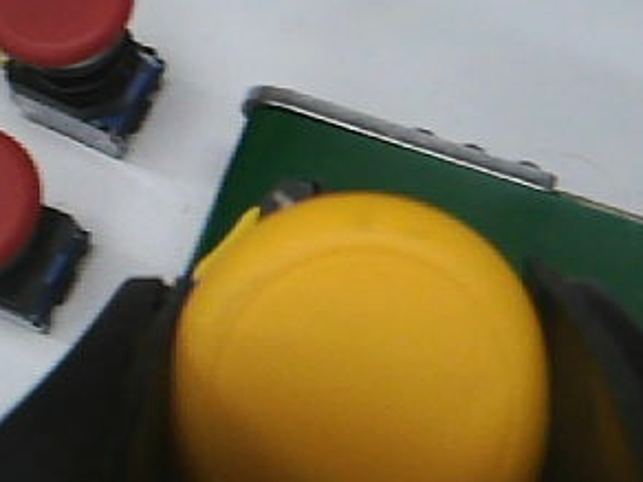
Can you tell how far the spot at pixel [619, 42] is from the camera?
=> approximately 35.3 cm
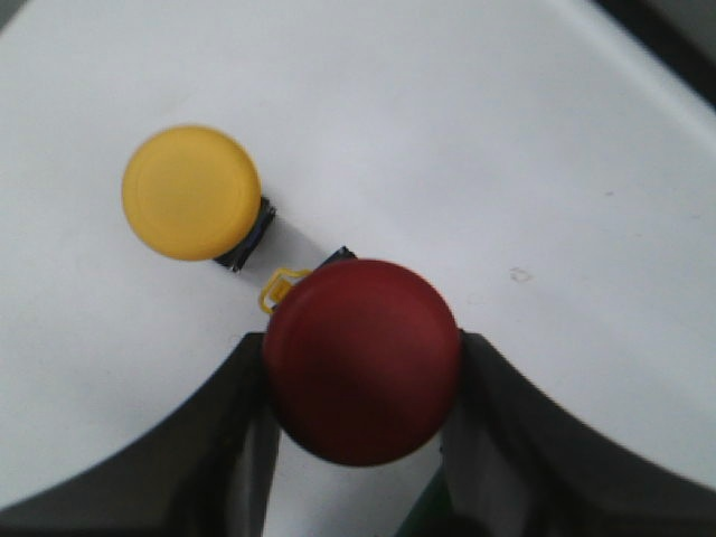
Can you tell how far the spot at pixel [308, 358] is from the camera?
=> approximately 10.4 cm
